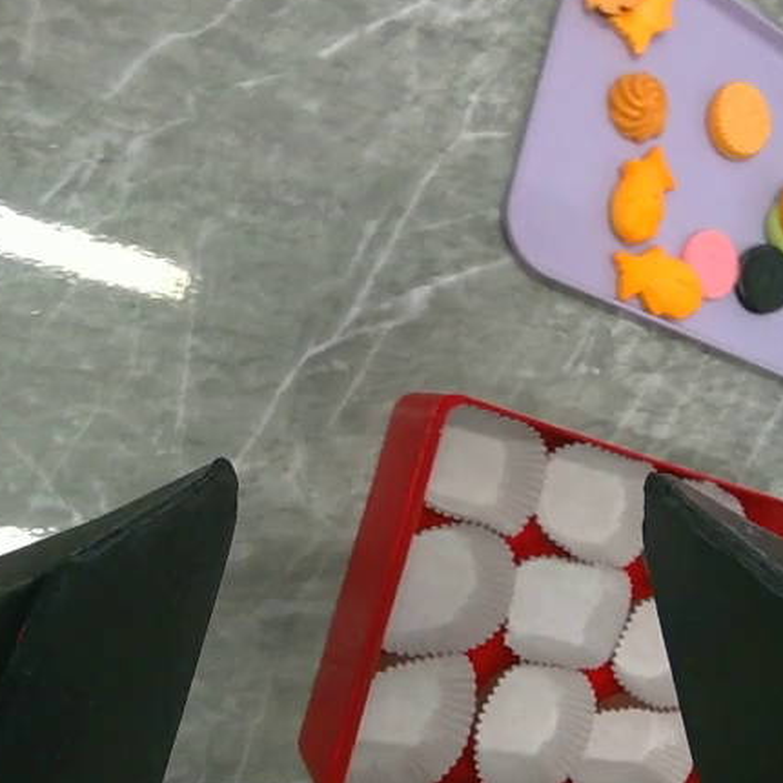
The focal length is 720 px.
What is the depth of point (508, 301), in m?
0.405
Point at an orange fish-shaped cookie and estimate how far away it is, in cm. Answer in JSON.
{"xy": [636, 203], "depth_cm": 42.3}
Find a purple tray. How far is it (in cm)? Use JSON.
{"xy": [720, 40], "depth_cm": 46.4}
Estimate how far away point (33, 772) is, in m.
0.081
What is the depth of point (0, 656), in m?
0.075
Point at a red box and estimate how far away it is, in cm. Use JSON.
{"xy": [397, 514], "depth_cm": 33.0}
